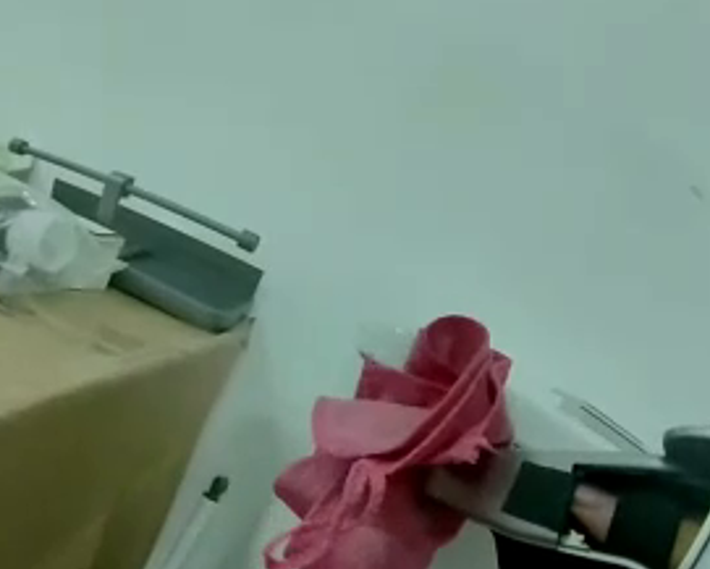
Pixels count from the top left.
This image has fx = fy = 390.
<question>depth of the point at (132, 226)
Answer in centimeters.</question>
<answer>around 40.1 centimeters</answer>
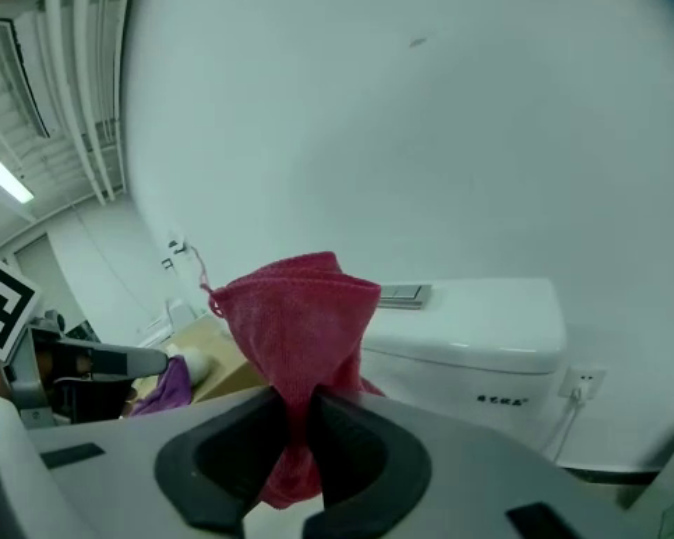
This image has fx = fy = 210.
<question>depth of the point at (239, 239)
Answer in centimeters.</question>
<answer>around 76.4 centimeters</answer>
